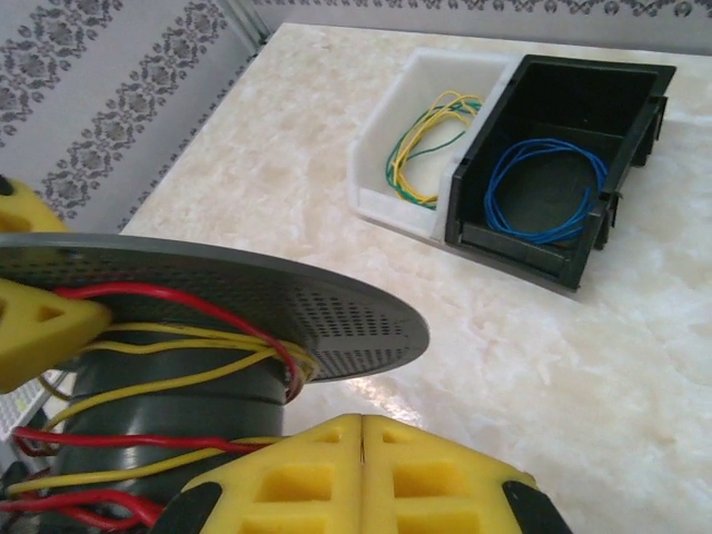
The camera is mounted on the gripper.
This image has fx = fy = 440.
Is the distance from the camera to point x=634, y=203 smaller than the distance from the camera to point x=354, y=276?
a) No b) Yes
b
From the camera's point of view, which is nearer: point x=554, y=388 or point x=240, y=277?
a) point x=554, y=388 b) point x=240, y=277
b
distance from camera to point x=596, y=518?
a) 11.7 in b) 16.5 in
a
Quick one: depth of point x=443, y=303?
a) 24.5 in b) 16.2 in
b
